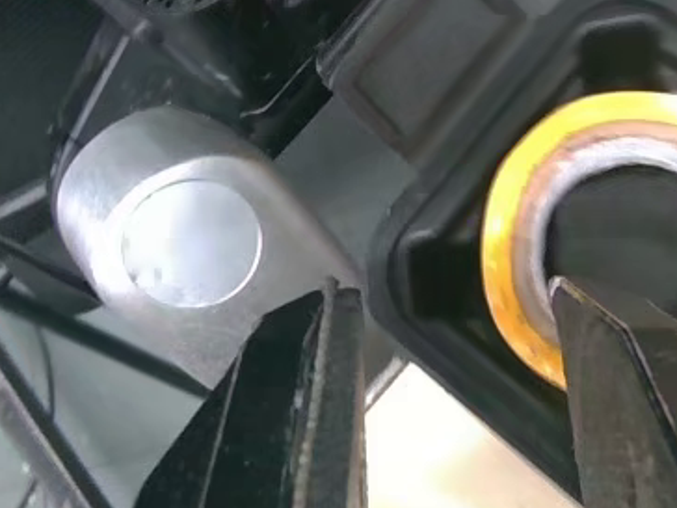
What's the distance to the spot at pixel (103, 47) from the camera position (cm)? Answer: Around 28.7cm.
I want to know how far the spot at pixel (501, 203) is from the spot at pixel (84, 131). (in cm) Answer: It comes to 21.7cm.
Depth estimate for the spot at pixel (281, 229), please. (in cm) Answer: It's roughly 29.5cm from the lens.
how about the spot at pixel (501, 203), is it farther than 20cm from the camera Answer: no
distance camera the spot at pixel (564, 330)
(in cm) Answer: Maybe 9.5cm.
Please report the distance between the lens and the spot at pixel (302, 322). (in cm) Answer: Roughly 8.5cm from the viewpoint.
